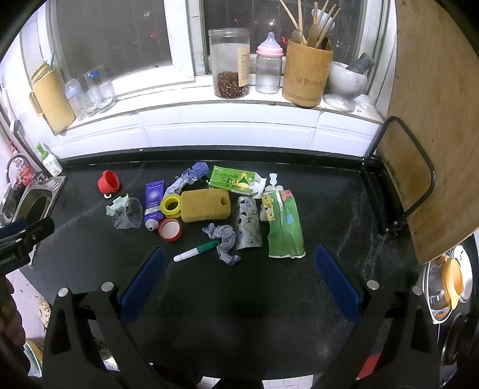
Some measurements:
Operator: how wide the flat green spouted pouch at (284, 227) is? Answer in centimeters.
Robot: 5.6 centimeters
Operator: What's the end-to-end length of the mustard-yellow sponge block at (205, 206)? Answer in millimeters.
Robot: 104 millimeters
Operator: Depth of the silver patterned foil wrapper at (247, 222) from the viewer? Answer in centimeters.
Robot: 37.1 centimeters
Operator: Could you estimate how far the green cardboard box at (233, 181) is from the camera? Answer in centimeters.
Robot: 42.4 centimeters
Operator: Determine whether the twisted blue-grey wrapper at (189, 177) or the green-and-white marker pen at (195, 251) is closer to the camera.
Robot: The green-and-white marker pen
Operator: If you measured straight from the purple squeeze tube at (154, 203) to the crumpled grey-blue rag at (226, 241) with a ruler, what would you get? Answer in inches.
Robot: 7.8 inches
